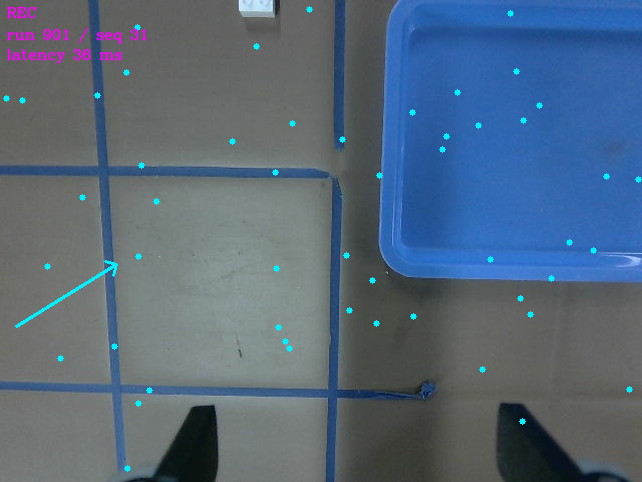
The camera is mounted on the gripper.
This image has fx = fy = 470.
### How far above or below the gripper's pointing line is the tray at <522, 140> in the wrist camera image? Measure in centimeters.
up 12.4 centimetres

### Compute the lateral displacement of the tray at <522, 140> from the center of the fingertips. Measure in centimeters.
right 18.4 centimetres

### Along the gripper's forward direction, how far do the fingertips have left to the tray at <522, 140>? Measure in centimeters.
32.5 centimetres

